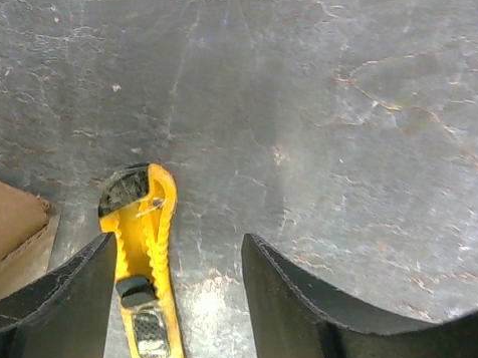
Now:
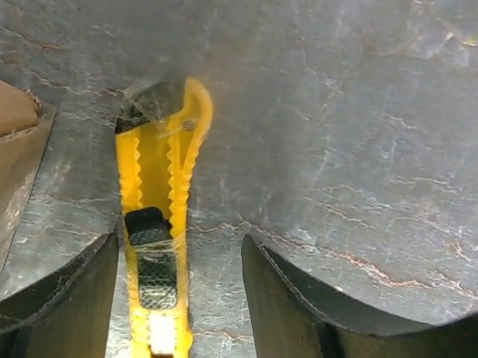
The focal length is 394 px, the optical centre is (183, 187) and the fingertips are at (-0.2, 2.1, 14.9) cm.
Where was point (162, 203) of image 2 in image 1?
[145, 270]
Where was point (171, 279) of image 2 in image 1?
[162, 333]
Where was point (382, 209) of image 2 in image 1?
[343, 254]
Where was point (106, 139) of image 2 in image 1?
[97, 219]
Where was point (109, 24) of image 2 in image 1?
[88, 128]
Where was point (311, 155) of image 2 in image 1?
[272, 215]
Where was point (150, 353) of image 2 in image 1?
out of view
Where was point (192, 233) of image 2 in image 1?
[179, 290]
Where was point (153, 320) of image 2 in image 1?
out of view
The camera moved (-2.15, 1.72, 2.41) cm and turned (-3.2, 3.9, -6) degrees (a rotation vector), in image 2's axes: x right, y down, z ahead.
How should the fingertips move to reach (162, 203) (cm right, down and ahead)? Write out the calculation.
In image 1: (145, 270)
Lens distortion: small
Without the rotation = (145, 270) rotated by (3.2, -3.9, 6) degrees = (111, 242)
Disparity in x = 111 − 162 = -51 px
Pixels from centre = 111 − 183 = -72 px
Depth = (focal length × move right − pixels from centre × move ahead) / disparity = (394 × (-2.15) − (-72) × 2.41) / (-51) = (-847.1 − (-173.52)) / (-51) = -673.58 / (-51) = 13.2 cm
Right of the camera = (x − centre x) × depth / focal length = (162 − 183) × 13.2 / 394 = -0.7 cm
Down from the camera = (y − centre y) × depth / focal length = (203 − 187) × 13.2 / 394 = 0.5 cm
From the fingertips = (right, down, depth) − fingertips = (-0.7, 0.5, 13.2) − (-0.2, 2.1, 14.9) = (-0.5, -1.6, -1.7) cm
Between the fingers? no
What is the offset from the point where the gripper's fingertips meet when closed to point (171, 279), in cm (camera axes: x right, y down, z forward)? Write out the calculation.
In image 1: (162, 333)
Lens distortion: small
Without the rotation = (162, 333) rotated by (3.2, -3.9, 6) degrees = (122, 305)
Disparity in x = 122 − 171 = -49 px
Pixels from centre = 122 − 183 = -61 px
Depth = (focal length × move right − pixels from centre × move ahead) / disparity = (394 × (-2.15) − (-61) × 2.41) / (-49) = (-847.1 − (-147.01)) / (-49) = -700.09 / (-49) = 14.3 cm
Right of the camera = (x − centre x) × depth / focal length = (171 − 183) × 14.3 / 394 = -0.4 cm
Down from the camera = (y − centre y) × depth / focal length = (279 − 187) × 14.3 / 394 = 3.3 cm
From the fingertips = (right, down, depth) − fingertips = (-0.4, 3.3, 14.3) − (-0.2, 2.1, 14.9) = (-0.2, 1.2, -0.6) cm
Between the fingers? yes
